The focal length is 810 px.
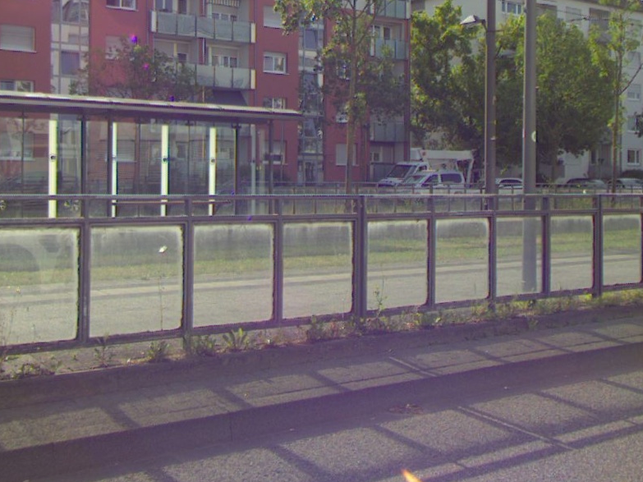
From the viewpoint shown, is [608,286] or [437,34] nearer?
[608,286]

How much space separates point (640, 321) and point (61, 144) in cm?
3687

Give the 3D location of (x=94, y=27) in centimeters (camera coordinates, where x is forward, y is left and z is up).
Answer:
(4057, 1189, 1074)

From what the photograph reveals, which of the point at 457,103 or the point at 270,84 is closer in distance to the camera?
the point at 270,84

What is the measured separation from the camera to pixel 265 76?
47667 millimetres

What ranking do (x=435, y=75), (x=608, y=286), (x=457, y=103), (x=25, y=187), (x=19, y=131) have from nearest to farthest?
(x=25, y=187)
(x=608, y=286)
(x=19, y=131)
(x=435, y=75)
(x=457, y=103)

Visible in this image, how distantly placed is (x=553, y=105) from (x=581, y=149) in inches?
1036

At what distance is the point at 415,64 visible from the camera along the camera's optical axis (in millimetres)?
55020

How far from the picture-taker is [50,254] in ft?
40.7

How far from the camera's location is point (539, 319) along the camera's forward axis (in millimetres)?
7010

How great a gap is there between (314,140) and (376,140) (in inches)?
232

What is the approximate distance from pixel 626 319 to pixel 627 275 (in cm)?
106

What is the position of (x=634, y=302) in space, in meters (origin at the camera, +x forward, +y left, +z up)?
(7.90, -2.80, -0.51)

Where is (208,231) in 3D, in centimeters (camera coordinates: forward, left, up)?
(1582, 223, 17)

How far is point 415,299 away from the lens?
6.35 meters

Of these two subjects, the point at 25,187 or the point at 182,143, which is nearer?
the point at 25,187

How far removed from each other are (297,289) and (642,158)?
244 ft

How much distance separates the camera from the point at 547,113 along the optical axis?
45.9m

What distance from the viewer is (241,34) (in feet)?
152

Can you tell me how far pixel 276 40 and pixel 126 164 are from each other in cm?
1228

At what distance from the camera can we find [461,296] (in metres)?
6.67

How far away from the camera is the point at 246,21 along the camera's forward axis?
4644 cm

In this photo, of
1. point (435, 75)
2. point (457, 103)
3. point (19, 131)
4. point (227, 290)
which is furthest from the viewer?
point (457, 103)
